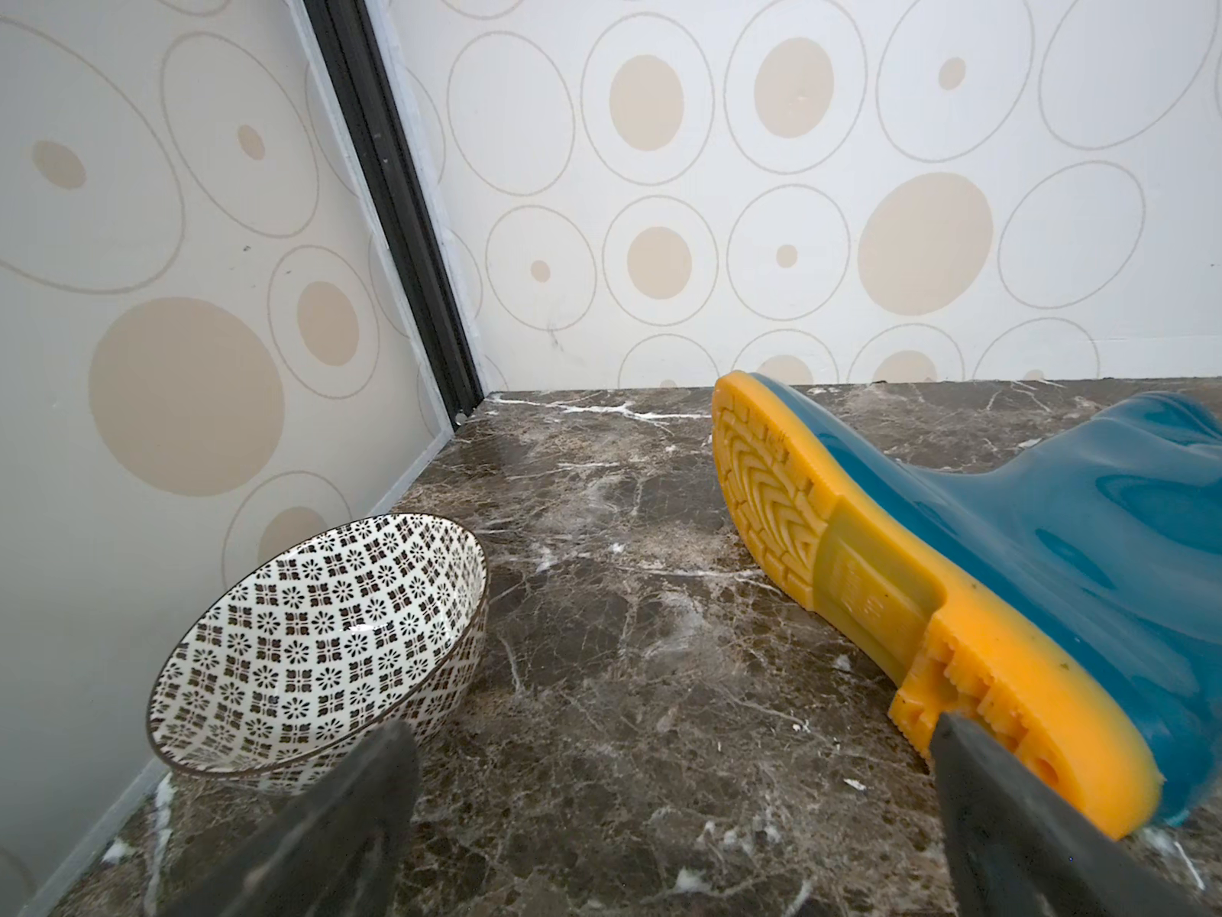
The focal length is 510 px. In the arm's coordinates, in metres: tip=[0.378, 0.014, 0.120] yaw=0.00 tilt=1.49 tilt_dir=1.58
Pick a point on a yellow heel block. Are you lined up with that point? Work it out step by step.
Yellow heel block: at (967, 660)
Going straight down, the gripper lands: below the picture
Error right in the picture ≈ 0.092 m
Error up in the picture ≈ 0.055 m
Picture right, in the arm's axes = (cos(yaw), sin(yaw)) = (cos(0.00), sin(0.00)) = (1.000, 0.000)
Picture up, in the arm's axes = (-sin(yaw), cos(yaw)) = (0.000, 1.000)
Move = error right × picture right + error up × picture up = 0.092 × (1.000, 0.000) + 0.055 × (0.000, 1.000) = (0.092, 0.055) m
New position = tip + move = (0.378, 0.014) + (0.092, 0.055) = (0.470, 0.069) m
Distance to move = √(0.092² + 0.055²) = 0.107 m
Lined up (within 0.02 m)? 0.107 ≥ 0.02, so no
